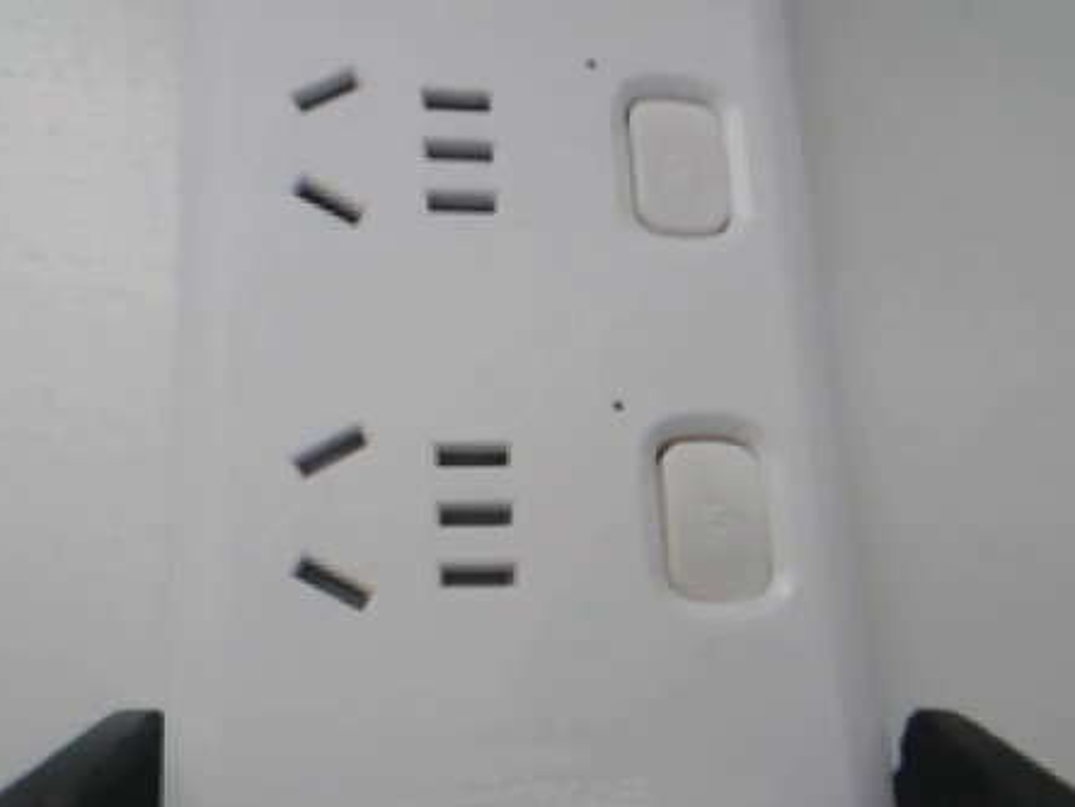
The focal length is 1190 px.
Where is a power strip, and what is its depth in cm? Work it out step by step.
Location: (529, 752)
Opposite edges: (180, 535), (846, 535)
Size in pixels = 846 - 180 = 666 px
Actual size: about 6.9 cm
Depth = focal length * actual size / size in pixels = 1190 * 6.9 / 666 = 12.3 cm
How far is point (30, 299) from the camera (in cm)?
14.9
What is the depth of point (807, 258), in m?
0.14
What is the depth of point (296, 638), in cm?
11.5
